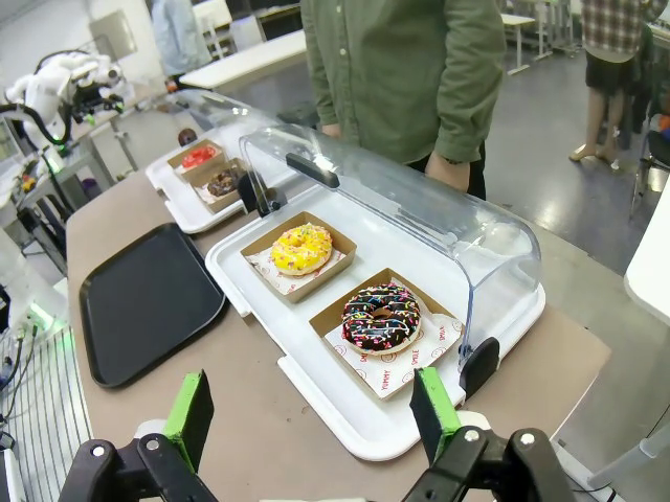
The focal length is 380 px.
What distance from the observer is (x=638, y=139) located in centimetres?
206.0

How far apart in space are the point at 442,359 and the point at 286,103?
10.203 ft

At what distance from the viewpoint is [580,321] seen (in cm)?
127.7

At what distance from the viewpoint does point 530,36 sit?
3539 mm

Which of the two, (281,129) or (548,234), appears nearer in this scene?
(281,129)

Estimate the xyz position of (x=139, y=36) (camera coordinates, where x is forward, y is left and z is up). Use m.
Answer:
(3.498, 2.309, 2.627)

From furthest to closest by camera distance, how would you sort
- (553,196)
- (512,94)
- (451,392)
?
(512,94)
(553,196)
(451,392)

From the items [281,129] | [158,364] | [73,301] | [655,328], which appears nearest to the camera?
[158,364]

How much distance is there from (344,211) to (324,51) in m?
0.352

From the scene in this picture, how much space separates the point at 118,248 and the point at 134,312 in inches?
9.40

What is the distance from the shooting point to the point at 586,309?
1305 mm

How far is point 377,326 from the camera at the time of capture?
0.432 m

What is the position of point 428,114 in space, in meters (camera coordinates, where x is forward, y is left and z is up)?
(0.660, -0.174, 0.270)

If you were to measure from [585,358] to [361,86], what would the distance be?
0.588 meters

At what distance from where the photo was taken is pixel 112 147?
3.216 meters

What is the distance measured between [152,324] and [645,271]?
0.782m

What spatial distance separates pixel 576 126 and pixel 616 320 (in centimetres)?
178.1

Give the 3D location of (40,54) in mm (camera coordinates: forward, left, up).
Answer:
(2961, 3452, 2384)

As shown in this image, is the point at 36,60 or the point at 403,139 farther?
the point at 36,60

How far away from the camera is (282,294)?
0.522m

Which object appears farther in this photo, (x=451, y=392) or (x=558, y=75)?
(x=558, y=75)

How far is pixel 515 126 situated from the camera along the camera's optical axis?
245.4 cm

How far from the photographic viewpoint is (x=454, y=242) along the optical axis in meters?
0.309
